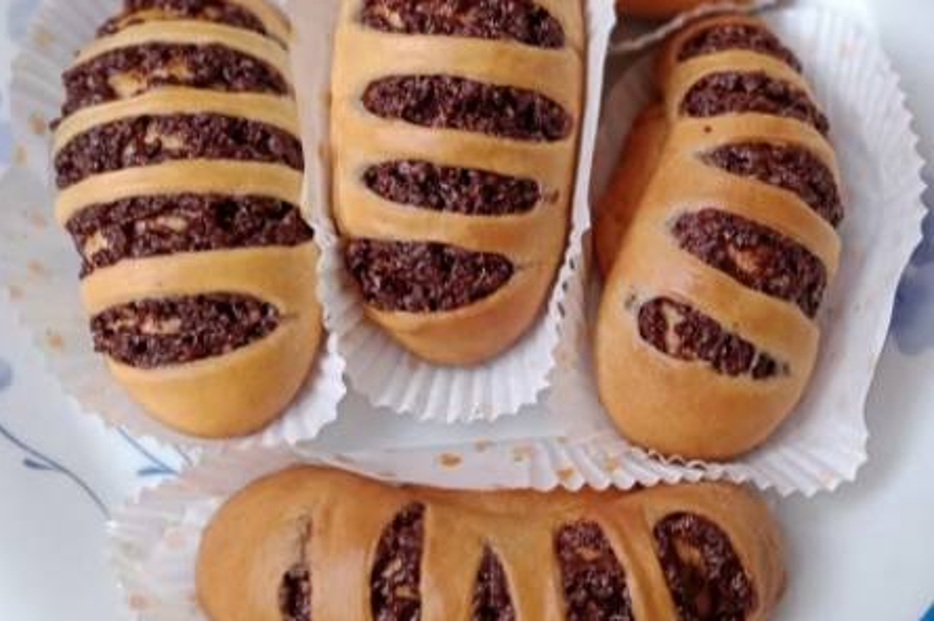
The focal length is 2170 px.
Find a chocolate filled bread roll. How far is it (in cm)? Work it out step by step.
Position in the image: (487, 588)
Endpoints: (198, 584), (781, 592)
Span in the image = sqrt((781 - 198)^2 + (592 - 584)^2) = 583 px
Actual span ≈ 11.7 cm
Depth = focal length * actual span / span in the image = 2170 * 11.7 / 583 = 43.5 cm
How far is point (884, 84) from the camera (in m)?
0.494
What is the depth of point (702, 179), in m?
0.460
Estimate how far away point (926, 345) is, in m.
0.481
